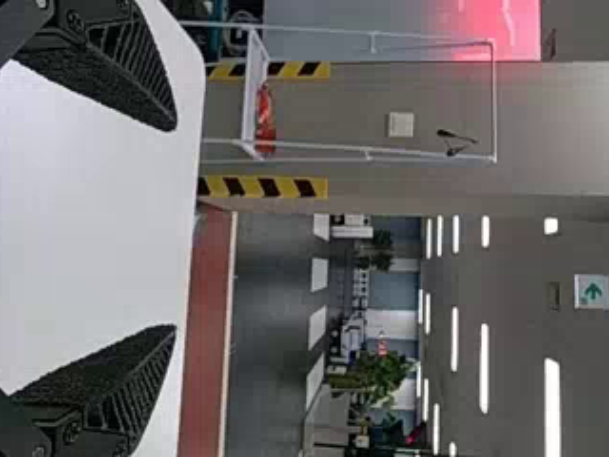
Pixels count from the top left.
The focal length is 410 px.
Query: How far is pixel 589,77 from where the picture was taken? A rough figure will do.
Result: 1.9 m
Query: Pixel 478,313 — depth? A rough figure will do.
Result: 6.5 m
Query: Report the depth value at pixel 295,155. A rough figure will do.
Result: 2.1 m
